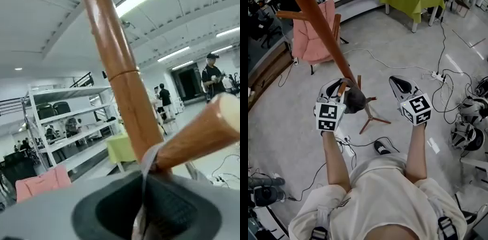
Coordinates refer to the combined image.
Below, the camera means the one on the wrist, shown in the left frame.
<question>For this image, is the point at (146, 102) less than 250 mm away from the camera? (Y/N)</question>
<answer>Y.</answer>
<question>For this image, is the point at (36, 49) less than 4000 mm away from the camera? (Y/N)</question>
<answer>Y.</answer>
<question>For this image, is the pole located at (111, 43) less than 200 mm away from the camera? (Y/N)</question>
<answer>Y.</answer>
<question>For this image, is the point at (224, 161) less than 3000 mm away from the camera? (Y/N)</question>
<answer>Y.</answer>
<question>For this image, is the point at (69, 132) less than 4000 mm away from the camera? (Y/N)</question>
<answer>N.</answer>
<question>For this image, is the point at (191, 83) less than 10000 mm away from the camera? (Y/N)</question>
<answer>Y.</answer>
